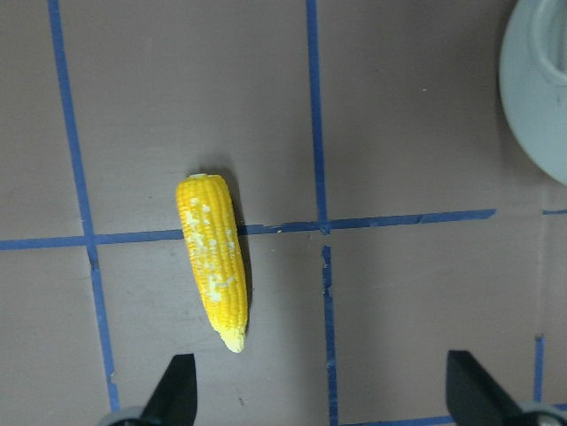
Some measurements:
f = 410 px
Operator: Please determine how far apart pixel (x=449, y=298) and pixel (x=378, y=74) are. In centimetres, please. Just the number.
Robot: 25.1
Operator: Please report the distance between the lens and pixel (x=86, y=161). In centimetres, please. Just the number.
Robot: 40.4
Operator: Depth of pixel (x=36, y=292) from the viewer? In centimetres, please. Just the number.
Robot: 42.5
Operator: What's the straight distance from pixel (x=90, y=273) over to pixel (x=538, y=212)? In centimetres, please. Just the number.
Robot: 47.8
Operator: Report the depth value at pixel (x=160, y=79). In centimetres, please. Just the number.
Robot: 39.5
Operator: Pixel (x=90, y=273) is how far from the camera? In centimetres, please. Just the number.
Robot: 42.5
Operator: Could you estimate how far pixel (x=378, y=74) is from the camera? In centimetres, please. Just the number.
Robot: 40.6
